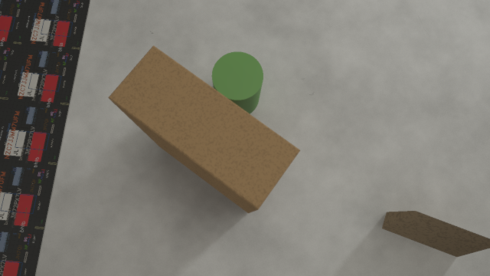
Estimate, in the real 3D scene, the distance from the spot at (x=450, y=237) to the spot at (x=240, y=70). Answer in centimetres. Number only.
25.0
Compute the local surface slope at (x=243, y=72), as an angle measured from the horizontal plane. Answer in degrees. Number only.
0
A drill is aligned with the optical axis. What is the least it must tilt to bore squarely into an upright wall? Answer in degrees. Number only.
77
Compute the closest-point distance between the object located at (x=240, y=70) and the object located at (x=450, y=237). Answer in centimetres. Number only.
17.5
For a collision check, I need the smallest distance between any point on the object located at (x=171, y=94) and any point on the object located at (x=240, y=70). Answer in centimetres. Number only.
2.6
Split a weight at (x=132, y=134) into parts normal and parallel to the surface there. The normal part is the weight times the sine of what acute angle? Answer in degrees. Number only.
90
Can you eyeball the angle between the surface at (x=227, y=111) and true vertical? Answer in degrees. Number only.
90
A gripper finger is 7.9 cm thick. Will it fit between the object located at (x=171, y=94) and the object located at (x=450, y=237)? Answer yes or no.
yes
